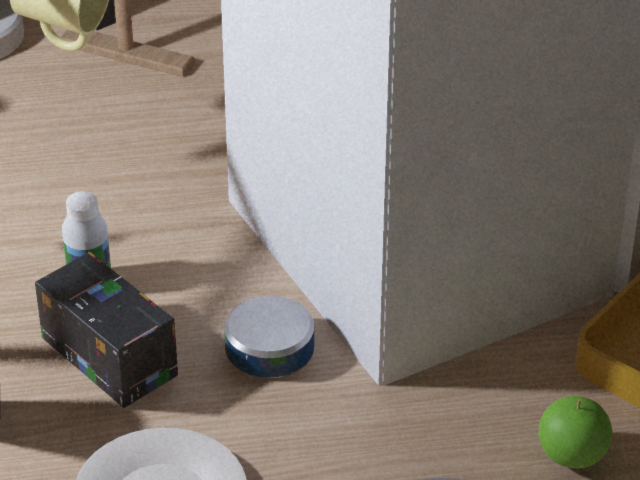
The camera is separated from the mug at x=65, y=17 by 1.9 m.
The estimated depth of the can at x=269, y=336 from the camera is 1.8 m.
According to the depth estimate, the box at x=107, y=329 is 1.7 m from the camera.
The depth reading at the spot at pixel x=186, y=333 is 1.8 m.
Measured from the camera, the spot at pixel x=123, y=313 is 1.7 m away.
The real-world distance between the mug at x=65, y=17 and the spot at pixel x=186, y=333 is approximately 0.3 m.
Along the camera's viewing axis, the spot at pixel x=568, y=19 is 1.6 m out.
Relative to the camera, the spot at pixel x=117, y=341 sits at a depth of 1.7 m.
